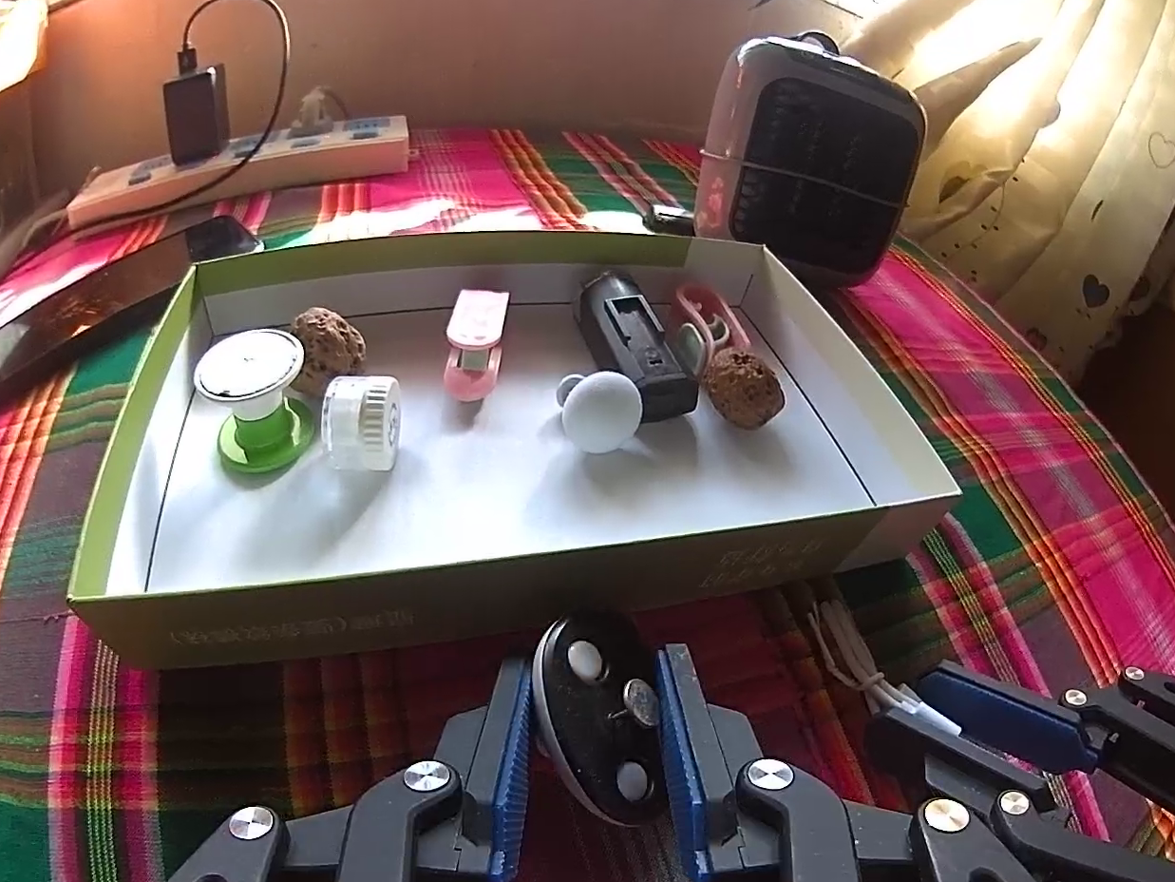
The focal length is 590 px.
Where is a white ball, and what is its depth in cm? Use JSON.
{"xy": [601, 414], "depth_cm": 17.3}
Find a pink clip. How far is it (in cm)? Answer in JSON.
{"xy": [475, 329], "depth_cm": 17.6}
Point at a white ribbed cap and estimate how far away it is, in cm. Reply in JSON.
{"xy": [358, 419], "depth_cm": 14.6}
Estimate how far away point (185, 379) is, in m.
0.164
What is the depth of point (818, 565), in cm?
16.0
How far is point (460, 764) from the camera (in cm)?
8.2
